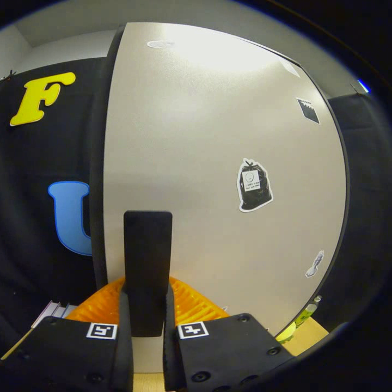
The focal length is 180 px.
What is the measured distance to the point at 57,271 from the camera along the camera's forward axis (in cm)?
42.2

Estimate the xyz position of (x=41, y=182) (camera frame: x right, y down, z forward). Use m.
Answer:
(-0.484, -0.060, 0.412)

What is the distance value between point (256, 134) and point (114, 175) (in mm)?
148

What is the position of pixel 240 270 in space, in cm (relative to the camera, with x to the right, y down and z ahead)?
(5.3, 8.8, 17.2)

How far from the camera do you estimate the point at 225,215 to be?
6.41 inches

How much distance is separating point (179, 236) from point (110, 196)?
7.1 cm

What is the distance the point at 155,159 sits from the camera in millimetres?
146

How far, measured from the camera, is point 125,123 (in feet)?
0.444

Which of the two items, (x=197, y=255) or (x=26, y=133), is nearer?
(x=197, y=255)

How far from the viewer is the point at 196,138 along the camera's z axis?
0.504 feet

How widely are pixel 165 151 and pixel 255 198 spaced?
3.93 inches

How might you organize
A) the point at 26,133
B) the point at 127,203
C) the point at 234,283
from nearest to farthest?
the point at 127,203
the point at 234,283
the point at 26,133

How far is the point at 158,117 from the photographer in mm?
143

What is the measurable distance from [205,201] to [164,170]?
4.8 cm

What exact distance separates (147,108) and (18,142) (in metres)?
0.624

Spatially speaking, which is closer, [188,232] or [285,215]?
[188,232]

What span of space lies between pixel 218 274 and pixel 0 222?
2.322ft

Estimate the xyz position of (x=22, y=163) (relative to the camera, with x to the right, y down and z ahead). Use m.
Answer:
(-0.571, -0.144, 0.379)

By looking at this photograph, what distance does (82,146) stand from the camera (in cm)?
46.5

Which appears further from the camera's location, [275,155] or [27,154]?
[27,154]

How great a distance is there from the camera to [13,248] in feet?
1.144

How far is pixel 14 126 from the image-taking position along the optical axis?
35.1 cm

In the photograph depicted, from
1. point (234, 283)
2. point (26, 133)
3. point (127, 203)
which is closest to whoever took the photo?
point (127, 203)
